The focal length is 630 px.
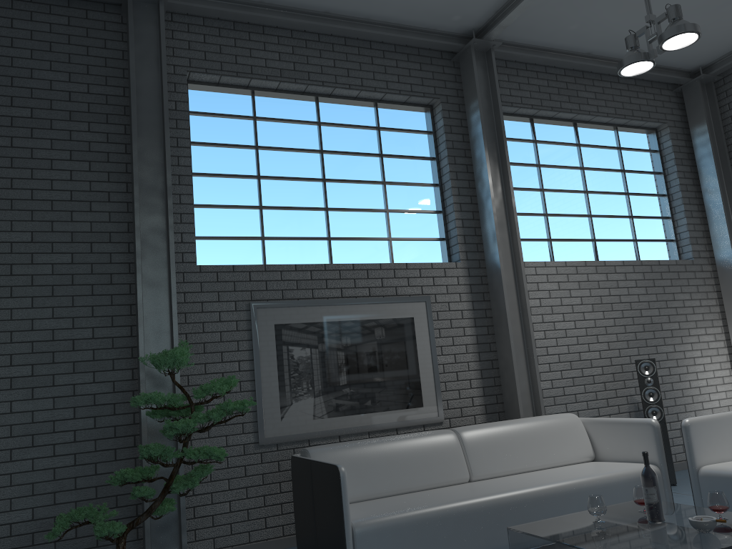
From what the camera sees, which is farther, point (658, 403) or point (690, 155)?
point (690, 155)

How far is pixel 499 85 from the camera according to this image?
5.95 m

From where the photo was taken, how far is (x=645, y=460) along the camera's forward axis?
9.76 ft

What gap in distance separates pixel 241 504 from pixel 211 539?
29 centimetres

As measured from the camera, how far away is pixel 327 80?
5.23m

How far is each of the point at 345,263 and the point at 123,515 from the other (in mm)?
2422

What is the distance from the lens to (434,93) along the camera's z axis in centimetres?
563

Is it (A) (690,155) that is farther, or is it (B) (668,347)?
(A) (690,155)

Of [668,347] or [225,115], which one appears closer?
[225,115]

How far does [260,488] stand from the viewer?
4380 millimetres

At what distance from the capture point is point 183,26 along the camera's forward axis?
4.83 m

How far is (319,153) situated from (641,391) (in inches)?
133

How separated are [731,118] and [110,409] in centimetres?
655

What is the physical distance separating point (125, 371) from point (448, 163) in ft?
10.3

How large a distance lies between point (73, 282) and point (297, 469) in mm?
1908

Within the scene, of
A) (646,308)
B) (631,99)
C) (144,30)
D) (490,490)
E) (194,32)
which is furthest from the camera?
(631,99)

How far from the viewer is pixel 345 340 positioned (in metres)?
4.82

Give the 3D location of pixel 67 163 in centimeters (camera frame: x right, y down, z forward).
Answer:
(-203, -75, 430)

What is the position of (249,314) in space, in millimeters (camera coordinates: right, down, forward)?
(-841, 287, 4591)

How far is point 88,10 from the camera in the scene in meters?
4.57

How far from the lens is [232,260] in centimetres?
482

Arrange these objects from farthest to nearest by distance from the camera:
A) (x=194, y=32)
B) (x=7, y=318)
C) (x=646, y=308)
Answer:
(x=646, y=308) → (x=194, y=32) → (x=7, y=318)

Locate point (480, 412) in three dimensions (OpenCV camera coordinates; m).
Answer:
(0.93, 1.13, 5.18)
